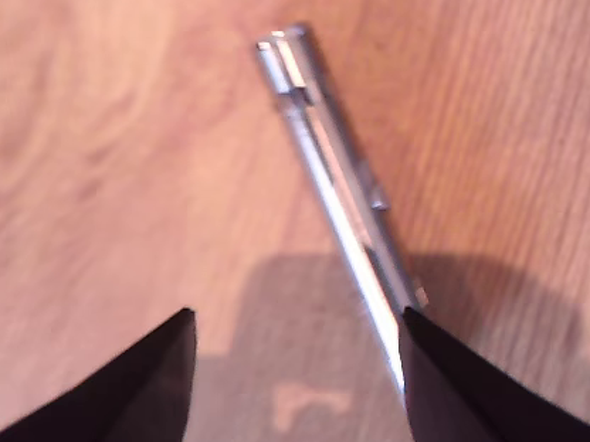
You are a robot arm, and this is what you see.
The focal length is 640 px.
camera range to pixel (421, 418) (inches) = 4.6
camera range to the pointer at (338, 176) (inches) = 6.7
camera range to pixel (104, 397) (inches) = 3.7
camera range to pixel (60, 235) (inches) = 7.2
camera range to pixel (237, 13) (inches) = 6.7
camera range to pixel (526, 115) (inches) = 6.9
